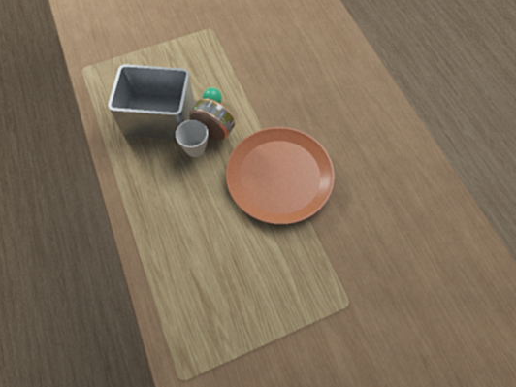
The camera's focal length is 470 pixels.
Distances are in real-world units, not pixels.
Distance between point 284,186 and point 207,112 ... 0.19 m
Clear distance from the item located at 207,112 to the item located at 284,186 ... 0.02 m
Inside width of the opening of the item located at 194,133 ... 0.05 m
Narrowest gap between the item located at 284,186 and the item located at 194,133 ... 0.05 m
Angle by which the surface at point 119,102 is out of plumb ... 0 deg
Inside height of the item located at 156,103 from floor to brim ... 0.08 m
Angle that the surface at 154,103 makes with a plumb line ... 90 deg
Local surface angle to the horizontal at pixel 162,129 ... 90 deg
